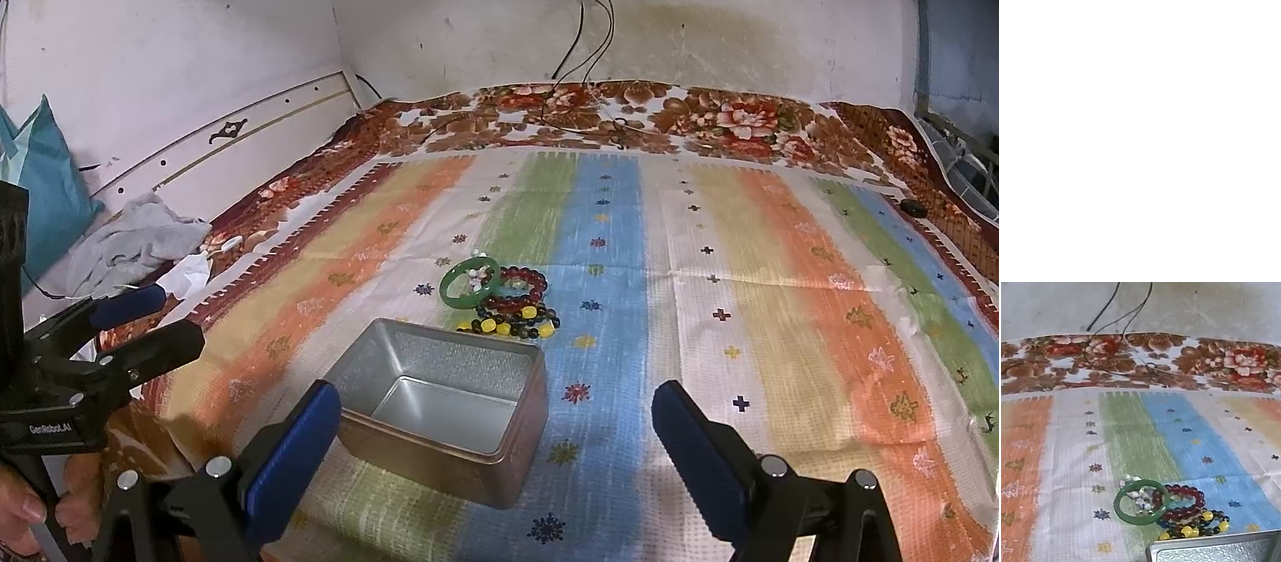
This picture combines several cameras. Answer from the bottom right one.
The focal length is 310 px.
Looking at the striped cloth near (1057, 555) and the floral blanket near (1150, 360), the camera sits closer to the striped cloth.
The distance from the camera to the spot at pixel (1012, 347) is 112.9 centimetres.
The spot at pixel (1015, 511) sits 38.5 centimetres from the camera.
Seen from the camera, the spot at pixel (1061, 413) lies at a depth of 69.1 centimetres.
